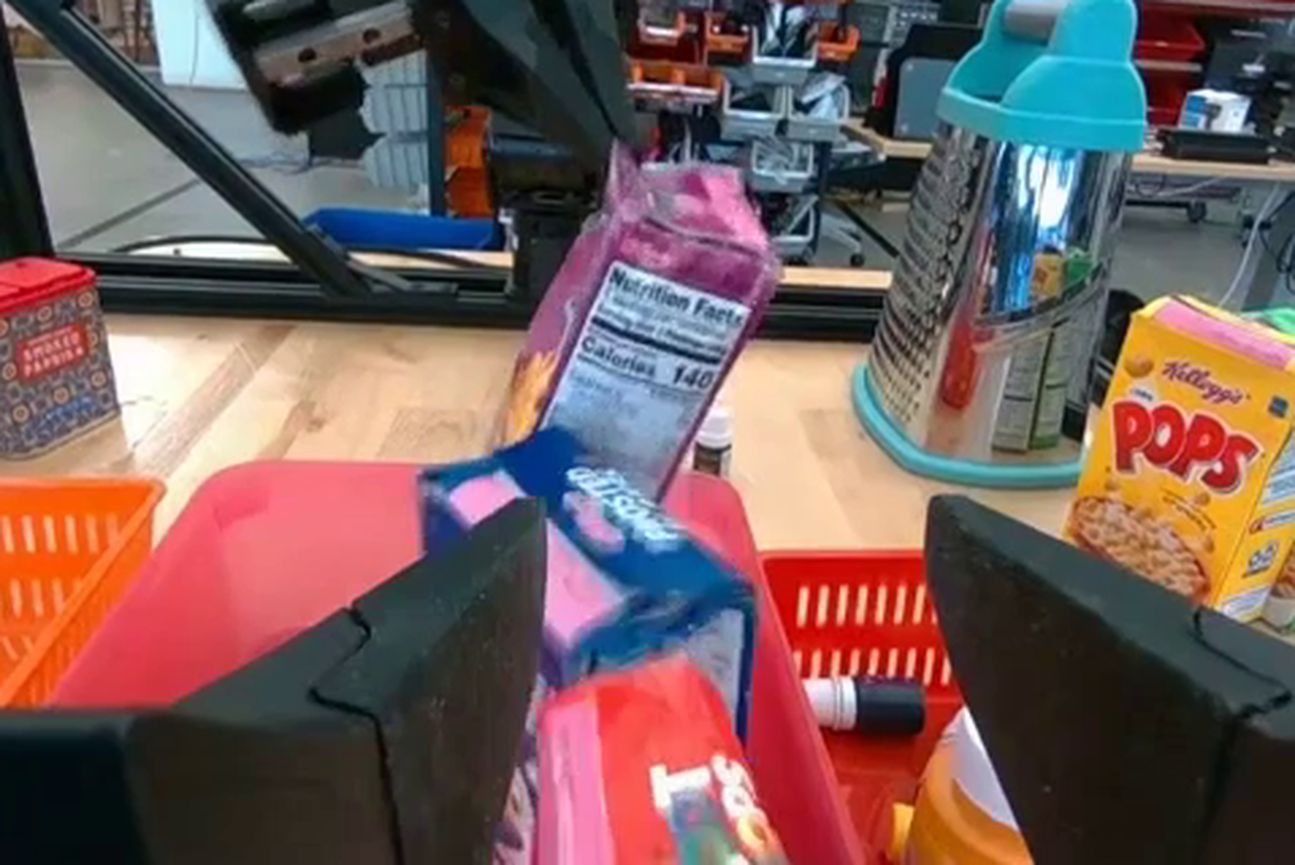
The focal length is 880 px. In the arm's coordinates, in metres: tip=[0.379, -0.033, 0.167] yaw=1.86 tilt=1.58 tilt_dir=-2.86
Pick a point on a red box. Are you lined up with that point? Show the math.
Red box: pixel (659, 798)
Going straight down, the gripper lands at: (715, 717)
Offset right in the image: about -0.008 m
Offset up in the image: about -0.013 m
Image right, in the arm's axes = (cos(yaw), sin(yaw)) = (cos(1.86), sin(1.86)) = (-0.285, 0.958)
Image up, in the arm's axes = (-sin(yaw), cos(yaw)) = (-0.958, -0.285)
Move = offset right * image right + offset up * image up = -0.008 * (-0.285, 0.958) + (-0.013) * (-0.958, -0.285) = (0.015, -0.004) m
Goal = tip + move = (0.379, -0.033) + (0.015, -0.004) = (0.394, -0.037) m
Length of the move = sqrt(0.015^2 + (-0.004)^2) = 0.016 m
Lined up (within 0.02 m)? 0.016 < 0.02, so yes
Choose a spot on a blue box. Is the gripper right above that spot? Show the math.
Blue box: pixel (589, 535)
Going straight down, the gripper lands at: (715, 717)
Offset right in the image: about -0.020 m
Offset up in the image: about 0.035 m
Image right, in the arm's axes = (cos(yaw), sin(yaw)) = (cos(1.86), sin(1.86)) = (-0.285, 0.958)
Image up, in the arm's axes = (-sin(yaw), cos(yaw)) = (-0.958, -0.285)
Move = offset right * image right + offset up * image up = -0.020 * (-0.285, 0.958) + 0.035 * (-0.958, -0.285) = (-0.028, -0.029) m
Goal = tip + move = (0.379, -0.033) + (-0.028, -0.029) = (0.351, -0.062) m
Length of the move = sqrt((-0.028)^2 + (-0.029)^2) = 0.040 m
Lined up (within 0.02 m)? 0.040 >= 0.02, so no
